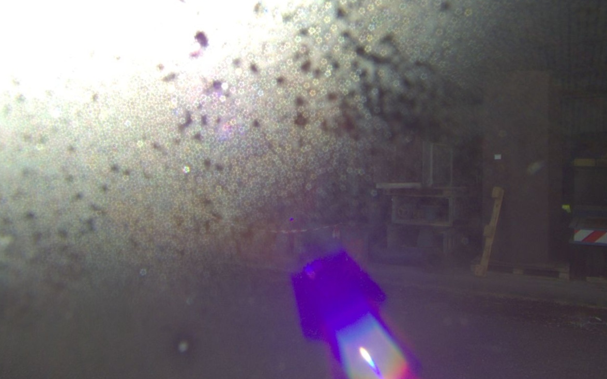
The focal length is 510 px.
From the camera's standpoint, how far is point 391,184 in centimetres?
785

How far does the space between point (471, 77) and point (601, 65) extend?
358 centimetres

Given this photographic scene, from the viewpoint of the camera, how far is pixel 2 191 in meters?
11.9

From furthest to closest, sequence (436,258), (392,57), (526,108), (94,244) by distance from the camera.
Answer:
(392,57)
(94,244)
(436,258)
(526,108)

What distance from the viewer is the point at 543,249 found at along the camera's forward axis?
7.13m

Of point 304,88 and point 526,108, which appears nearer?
point 526,108

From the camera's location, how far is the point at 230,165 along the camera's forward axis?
22.7 meters

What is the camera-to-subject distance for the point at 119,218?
10.1 m

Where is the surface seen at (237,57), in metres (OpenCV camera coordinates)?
(-2.16, -4.11, 16.07)

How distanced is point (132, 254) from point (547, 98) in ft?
21.8

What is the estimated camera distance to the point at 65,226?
1024 cm

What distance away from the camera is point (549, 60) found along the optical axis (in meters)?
15.3

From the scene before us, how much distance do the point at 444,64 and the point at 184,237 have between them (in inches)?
395

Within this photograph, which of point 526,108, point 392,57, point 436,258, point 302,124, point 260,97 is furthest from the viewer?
point 302,124

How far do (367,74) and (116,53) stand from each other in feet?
27.8

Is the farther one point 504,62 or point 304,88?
point 304,88

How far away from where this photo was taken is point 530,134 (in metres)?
7.06

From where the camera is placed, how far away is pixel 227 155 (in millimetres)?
22403

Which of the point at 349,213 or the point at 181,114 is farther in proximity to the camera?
the point at 181,114

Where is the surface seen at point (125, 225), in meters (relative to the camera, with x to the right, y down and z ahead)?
(-3.46, 0.68, 9.62)

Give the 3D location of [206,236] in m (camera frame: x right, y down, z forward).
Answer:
(-2.07, 0.95, 10.65)

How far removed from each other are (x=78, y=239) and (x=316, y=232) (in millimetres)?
4906

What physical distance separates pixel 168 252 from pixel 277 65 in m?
10.5
